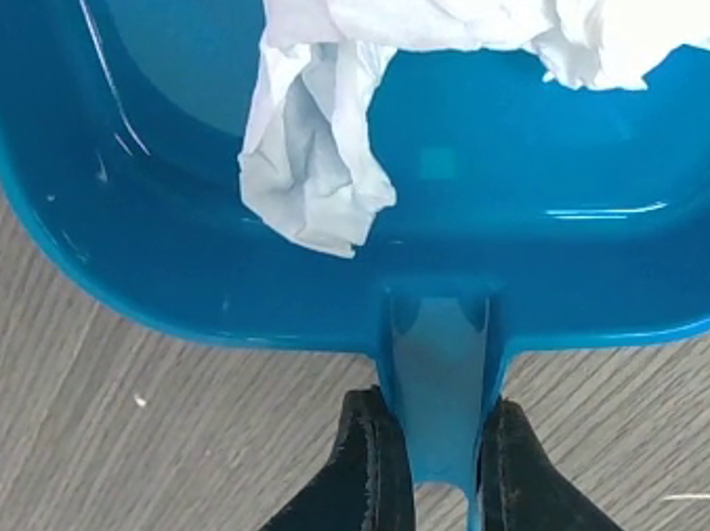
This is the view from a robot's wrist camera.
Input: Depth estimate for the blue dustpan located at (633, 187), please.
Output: 0.132 m.
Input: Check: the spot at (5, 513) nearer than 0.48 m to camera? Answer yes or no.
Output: Yes.
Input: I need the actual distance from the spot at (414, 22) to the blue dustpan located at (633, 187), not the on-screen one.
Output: 0.060 m.
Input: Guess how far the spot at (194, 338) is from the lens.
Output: 0.121 m.
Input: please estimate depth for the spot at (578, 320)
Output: 0.118 m.
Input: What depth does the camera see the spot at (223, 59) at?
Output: 0.128 m.
